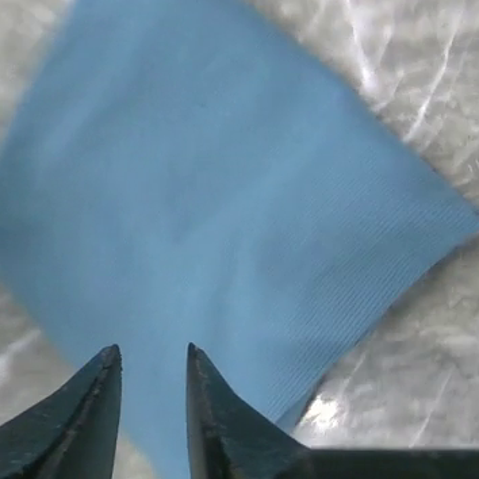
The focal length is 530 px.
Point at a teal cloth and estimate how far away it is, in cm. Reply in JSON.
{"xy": [194, 186], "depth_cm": 24.3}
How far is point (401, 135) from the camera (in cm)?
21.4
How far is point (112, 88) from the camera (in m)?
0.260
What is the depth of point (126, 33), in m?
0.251
